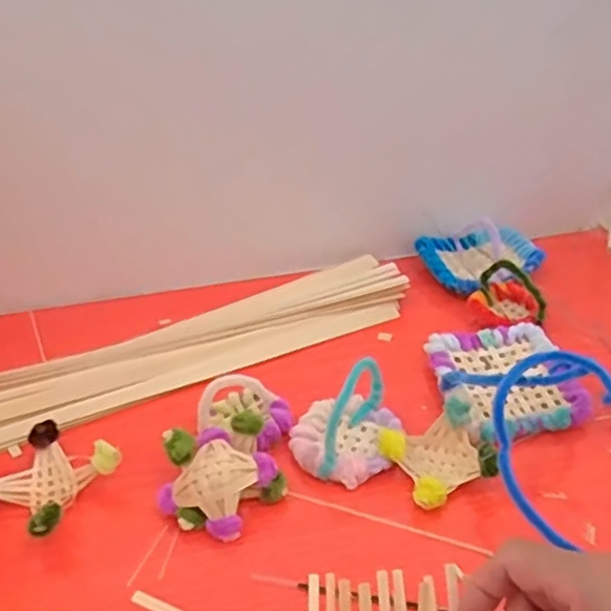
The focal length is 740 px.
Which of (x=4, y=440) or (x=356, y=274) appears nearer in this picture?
(x=4, y=440)

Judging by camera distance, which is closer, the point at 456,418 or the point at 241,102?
the point at 456,418

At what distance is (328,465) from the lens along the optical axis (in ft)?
1.405

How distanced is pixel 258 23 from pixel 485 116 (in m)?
0.213

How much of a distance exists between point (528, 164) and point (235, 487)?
1.417ft

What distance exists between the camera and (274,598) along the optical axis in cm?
36.8

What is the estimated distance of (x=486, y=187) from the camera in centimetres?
69.9

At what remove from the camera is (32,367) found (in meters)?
0.535

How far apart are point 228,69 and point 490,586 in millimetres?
493

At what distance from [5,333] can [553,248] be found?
0.477 m

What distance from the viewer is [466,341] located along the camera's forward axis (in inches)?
21.00

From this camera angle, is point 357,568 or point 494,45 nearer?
point 357,568

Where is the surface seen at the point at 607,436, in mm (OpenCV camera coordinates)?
(198, 85, 469)

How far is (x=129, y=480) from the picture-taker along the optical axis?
0.446 m

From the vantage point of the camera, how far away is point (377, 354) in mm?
539

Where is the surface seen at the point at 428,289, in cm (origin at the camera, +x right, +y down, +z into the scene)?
(10.4, -1.3, 61.8)

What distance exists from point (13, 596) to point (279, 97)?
0.455 m

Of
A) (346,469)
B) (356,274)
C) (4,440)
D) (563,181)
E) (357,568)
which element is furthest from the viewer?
(563,181)

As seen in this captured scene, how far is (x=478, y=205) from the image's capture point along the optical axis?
0.703m

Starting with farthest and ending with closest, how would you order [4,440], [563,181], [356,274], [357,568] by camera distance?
[563,181] > [356,274] > [4,440] > [357,568]

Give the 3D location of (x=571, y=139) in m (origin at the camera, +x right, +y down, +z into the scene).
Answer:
(0.237, -0.147, 0.657)

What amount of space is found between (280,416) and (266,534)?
0.086 metres

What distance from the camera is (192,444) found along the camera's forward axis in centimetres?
43.6
